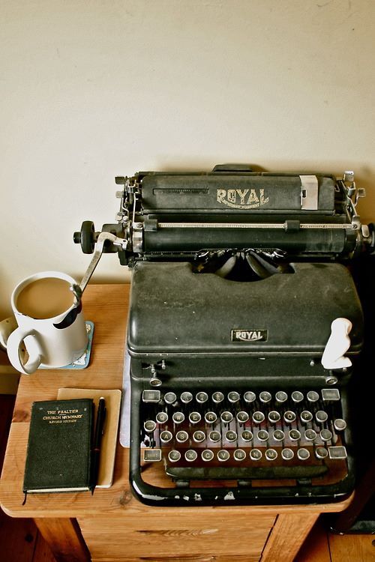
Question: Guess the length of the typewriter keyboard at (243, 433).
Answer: I make the typewriter keyboard at (243, 433) about 0.248 m.

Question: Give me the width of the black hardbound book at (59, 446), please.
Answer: About 0.079 m.

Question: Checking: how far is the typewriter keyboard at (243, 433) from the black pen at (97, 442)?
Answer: 0.186 m or so.

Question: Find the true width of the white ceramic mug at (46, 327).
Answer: Maybe 0.090 m.

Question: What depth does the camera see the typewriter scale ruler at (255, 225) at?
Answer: 0.989 m from the camera.

